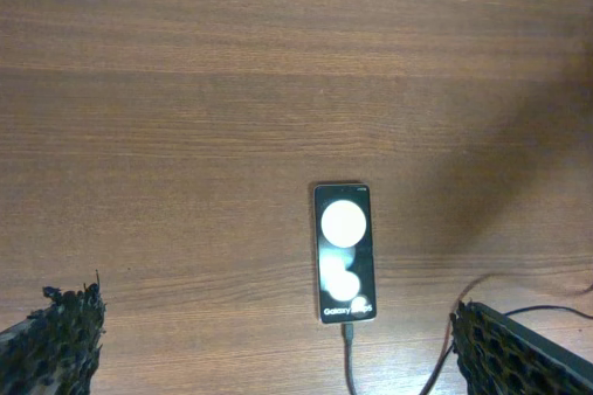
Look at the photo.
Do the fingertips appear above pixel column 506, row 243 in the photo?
No
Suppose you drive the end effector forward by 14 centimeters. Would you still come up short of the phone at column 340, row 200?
Yes
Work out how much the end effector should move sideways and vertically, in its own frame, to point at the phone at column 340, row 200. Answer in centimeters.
6.7 centimeters to the right; 14.9 centimeters down
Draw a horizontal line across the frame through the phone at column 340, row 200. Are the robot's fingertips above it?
No
